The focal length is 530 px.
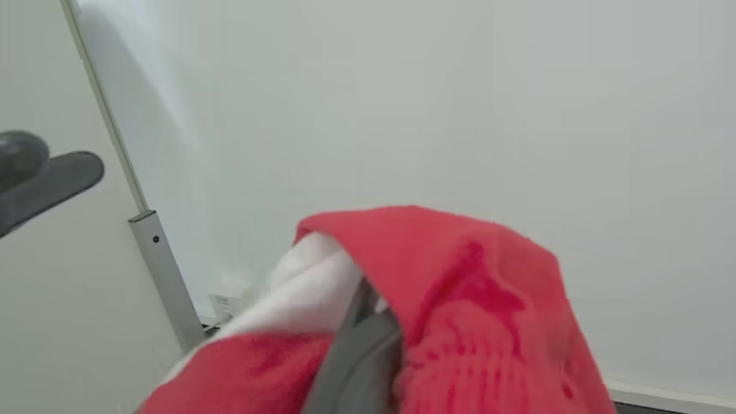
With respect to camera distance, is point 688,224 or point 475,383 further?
point 688,224

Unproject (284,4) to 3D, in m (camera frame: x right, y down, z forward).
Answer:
(-0.124, -0.297, 0.782)

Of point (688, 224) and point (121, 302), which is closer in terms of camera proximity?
point (688, 224)

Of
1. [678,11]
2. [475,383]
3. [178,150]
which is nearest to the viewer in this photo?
[475,383]

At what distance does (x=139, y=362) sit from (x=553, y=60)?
76.5 centimetres

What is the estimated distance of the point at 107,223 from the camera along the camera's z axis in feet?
2.723

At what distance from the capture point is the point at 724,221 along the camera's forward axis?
0.534 meters

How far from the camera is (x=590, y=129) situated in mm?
585

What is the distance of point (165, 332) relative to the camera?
0.899 meters

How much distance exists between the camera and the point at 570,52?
1.861ft

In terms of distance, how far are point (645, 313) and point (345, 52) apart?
54.1cm

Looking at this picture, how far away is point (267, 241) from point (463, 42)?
0.575m

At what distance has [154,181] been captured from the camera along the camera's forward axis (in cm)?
89.3

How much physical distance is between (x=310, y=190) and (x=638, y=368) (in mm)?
577

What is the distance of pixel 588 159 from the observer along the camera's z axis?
1.968 feet

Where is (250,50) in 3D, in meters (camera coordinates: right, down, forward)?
(-0.190, -0.251, 0.860)

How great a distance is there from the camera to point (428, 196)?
0.745 m

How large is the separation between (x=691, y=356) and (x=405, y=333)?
697 millimetres

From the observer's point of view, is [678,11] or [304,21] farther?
[304,21]

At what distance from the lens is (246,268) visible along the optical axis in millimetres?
1106

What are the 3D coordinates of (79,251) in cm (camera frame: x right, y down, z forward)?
(-42.0, 6.5, 79.5)

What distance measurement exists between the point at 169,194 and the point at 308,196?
0.232 metres

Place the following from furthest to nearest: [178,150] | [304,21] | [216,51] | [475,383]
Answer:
1. [178,150]
2. [216,51]
3. [304,21]
4. [475,383]
